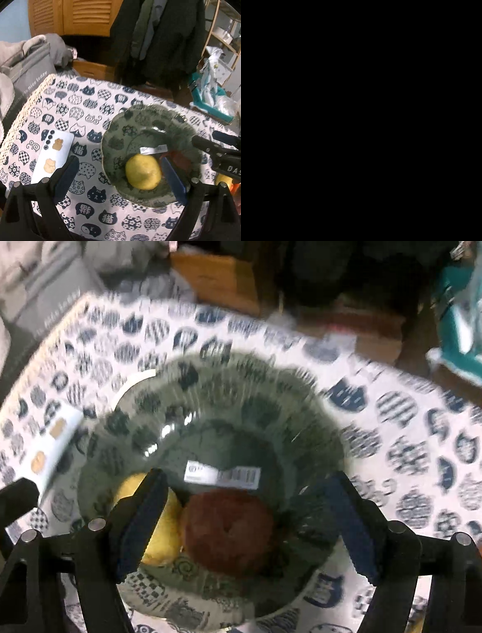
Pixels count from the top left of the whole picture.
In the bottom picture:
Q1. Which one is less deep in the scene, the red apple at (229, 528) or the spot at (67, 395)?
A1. red apple at (229, 528)

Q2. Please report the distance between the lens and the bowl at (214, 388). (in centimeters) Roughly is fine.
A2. 28

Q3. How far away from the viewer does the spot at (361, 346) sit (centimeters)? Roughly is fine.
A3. 52

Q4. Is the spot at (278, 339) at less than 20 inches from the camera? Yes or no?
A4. yes

